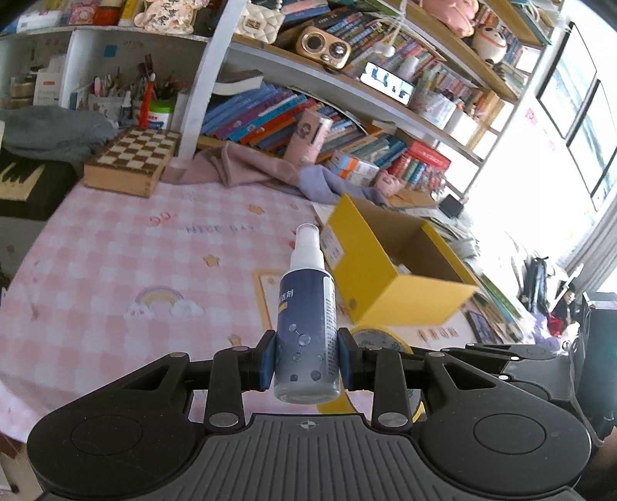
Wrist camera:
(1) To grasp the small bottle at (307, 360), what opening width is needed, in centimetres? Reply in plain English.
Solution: A gripper closing on the small bottle at (307, 360) needs an opening of about 2.8 centimetres.
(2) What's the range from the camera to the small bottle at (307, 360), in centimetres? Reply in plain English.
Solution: In this image, the depth of the small bottle at (307, 360) is roughly 12.1 centimetres.
